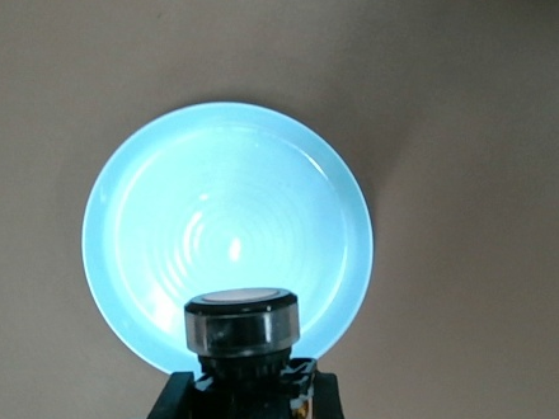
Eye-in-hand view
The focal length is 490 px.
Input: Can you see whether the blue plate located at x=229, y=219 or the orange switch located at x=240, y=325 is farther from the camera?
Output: blue plate
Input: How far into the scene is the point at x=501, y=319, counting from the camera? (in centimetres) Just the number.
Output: 34.0
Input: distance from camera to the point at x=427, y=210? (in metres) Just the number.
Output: 0.330
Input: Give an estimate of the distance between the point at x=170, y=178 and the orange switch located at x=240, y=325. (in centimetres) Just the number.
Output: 19.7
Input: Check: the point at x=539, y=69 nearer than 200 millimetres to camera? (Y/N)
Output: N
